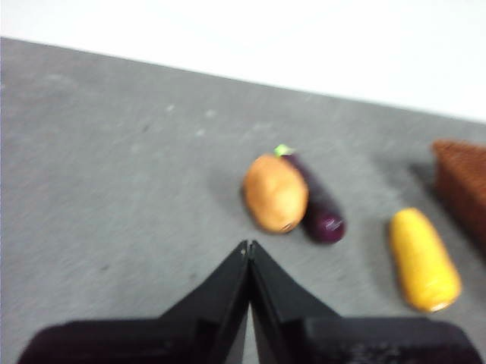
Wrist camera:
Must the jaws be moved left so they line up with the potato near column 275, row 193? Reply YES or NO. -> NO
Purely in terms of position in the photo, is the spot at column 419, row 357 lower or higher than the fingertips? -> lower
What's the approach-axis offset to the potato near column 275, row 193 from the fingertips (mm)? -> approx. 207 mm
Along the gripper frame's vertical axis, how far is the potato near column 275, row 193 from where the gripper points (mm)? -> 61 mm down
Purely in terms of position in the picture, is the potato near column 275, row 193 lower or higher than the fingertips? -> higher
